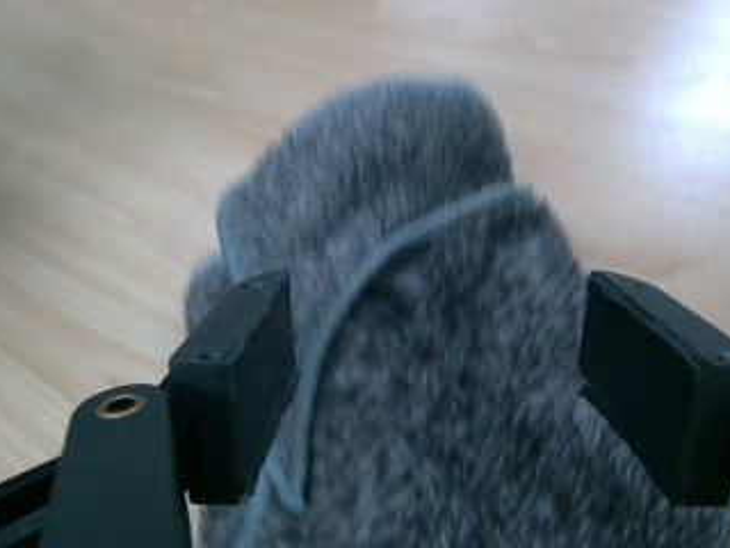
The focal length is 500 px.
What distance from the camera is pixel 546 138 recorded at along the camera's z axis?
0.200 metres

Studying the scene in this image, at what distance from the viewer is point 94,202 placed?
22.1cm

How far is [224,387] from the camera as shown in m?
0.067

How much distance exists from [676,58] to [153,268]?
0.788 feet

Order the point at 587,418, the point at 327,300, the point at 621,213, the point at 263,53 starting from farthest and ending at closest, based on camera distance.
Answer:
the point at 263,53, the point at 621,213, the point at 327,300, the point at 587,418

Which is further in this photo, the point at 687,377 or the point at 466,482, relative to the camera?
the point at 466,482

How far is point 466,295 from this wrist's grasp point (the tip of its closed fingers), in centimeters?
1.8

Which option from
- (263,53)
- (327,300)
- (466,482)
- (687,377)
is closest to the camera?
(687,377)

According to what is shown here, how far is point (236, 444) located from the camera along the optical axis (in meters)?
0.069

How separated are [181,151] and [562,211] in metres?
0.167

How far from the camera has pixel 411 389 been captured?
121 mm

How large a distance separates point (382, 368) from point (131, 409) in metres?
0.071

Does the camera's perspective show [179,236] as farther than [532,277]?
Yes

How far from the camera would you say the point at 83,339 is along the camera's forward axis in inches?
7.25

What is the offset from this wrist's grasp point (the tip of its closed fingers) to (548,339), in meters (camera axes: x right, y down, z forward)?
(0.026, 0.008, -0.001)

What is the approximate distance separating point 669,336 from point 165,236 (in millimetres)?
185

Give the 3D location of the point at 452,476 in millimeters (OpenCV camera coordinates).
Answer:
(22, 50, 121)

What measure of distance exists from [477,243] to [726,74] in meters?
0.165

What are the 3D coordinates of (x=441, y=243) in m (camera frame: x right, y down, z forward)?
(0.021, -0.008, 0.132)

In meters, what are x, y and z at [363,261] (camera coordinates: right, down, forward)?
(0.000, -0.004, 0.140)

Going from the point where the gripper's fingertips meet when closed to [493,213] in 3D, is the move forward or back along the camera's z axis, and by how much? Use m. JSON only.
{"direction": "forward", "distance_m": 0.020}

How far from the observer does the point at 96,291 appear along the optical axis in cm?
19.5

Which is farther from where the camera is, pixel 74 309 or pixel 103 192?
pixel 103 192

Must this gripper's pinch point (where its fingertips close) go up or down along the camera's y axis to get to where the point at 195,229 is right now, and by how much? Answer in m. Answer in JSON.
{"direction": "up", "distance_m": 0.024}

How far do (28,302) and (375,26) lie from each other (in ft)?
0.664

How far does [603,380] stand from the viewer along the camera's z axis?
0.083 m

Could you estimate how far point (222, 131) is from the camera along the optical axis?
0.762 feet
